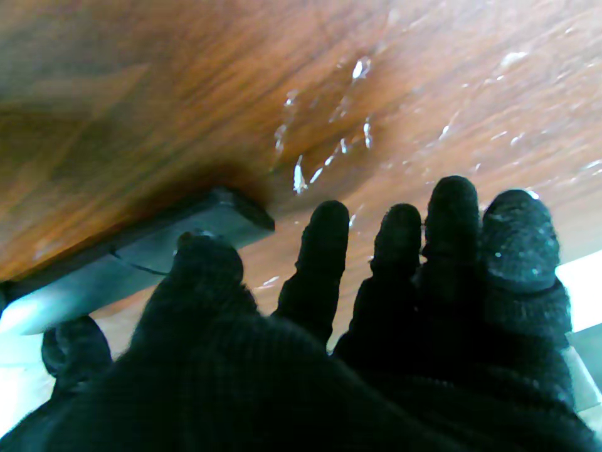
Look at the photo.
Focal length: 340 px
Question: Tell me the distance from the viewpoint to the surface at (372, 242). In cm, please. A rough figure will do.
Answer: 23 cm.

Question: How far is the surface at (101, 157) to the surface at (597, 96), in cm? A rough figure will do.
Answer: 21 cm.

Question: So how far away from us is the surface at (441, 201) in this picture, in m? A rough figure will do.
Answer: 0.11 m.

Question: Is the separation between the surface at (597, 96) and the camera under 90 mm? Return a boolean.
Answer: False

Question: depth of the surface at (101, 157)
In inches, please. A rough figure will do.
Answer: 5 in.

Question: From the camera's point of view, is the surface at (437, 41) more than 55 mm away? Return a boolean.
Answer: True

